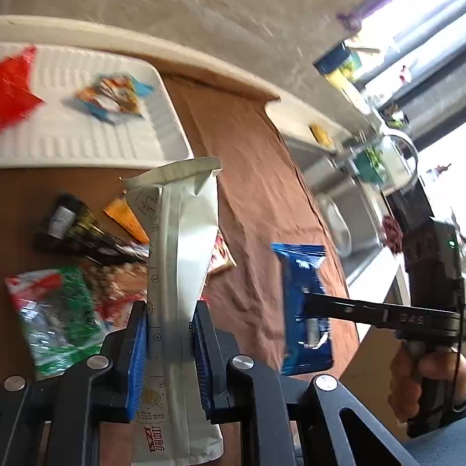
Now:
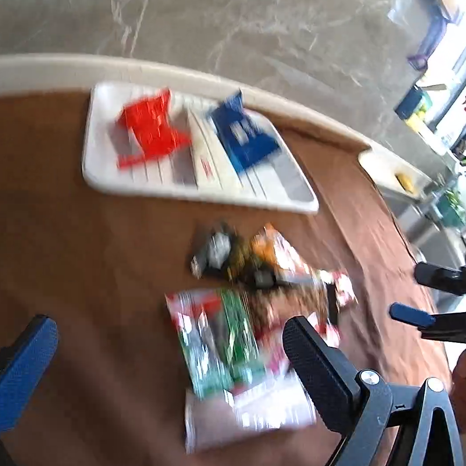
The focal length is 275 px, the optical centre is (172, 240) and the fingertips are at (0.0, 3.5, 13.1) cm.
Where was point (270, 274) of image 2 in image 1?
[117, 247]
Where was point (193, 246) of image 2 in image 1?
[45, 218]
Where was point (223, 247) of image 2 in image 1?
[64, 221]
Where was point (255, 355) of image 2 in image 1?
[100, 334]
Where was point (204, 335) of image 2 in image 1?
[48, 317]
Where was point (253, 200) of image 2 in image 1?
[116, 160]
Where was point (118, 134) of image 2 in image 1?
out of view
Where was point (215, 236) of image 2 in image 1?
[58, 209]
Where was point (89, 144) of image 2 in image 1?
out of view
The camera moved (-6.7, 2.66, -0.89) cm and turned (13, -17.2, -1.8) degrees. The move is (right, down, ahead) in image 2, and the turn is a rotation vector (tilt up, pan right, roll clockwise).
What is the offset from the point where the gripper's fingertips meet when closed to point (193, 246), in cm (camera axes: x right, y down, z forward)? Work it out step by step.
Same point in image 1: (45, 218)
Lens distortion: too large to triangulate
Estimated depth ≈ 25.2 cm
Right of the camera = (x - centre x) × depth / focal length = (193 - 172) × 25.2 / 275 = 1.9 cm
Down from the camera = (y - centre y) × depth / focal length = (246 - 240) × 25.2 / 275 = 0.5 cm
From the fingertips = (right, down, depth) - fingertips = (1.9, 0.5, 25.2) - (0.0, 3.5, 13.1) = (1.9, -3.0, 12.1) cm
Between the fingers? no
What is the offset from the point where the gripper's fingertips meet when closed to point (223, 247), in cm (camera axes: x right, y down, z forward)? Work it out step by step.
Same point in image 1: (64, 221)
Lens distortion: too large to triangulate
Estimated depth ≈ 24.8 cm
Right of the camera = (x - centre x) × depth / focal length = (223 - 172) × 24.8 / 275 = 4.6 cm
Down from the camera = (y - centre y) × depth / focal length = (247 - 240) × 24.8 / 275 = 0.6 cm
From the fingertips = (right, down, depth) - fingertips = (4.6, 0.6, 24.8) - (0.0, 3.5, 13.1) = (4.6, -2.9, 11.7) cm
Between the fingers? no
